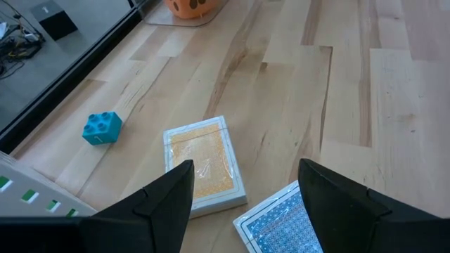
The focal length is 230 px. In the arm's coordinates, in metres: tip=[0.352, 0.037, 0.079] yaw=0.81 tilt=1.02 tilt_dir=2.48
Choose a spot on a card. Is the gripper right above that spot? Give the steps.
Card: pixel (274, 227)
Where the gripper would land: (257, 217)
Gap right in the image ≈ 0.013 m
Gap up in the image ≈ -0.007 m
Image right, in the arm's axes = (cos(yaw), sin(yaw)) = (cos(0.81), sin(0.81)) = (0.689, 0.724)
Image up, in the arm's axes = (-sin(yaw), cos(yaw)) = (-0.724, 0.689)
Move = gap right × image right + gap up × image up = 0.013 × (0.689, 0.724) + (-0.007) × (-0.724, 0.689) = (0.014, 0.005) m
Target = tip + move = (0.352, 0.037) + (0.014, 0.005) = (0.366, 0.042) m
Length of the move = √(0.014² + 0.005²) = 0.015 m
Lined up (within 0.02 m)? 0.015 < 0.02, so yes
